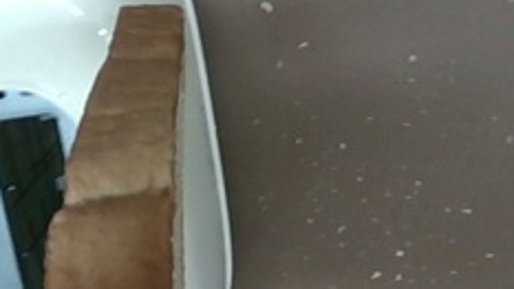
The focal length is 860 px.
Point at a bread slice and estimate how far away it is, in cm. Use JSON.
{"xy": [115, 232], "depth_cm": 13.0}
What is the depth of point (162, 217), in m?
0.135
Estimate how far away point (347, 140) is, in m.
0.438
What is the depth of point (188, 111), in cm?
36.4
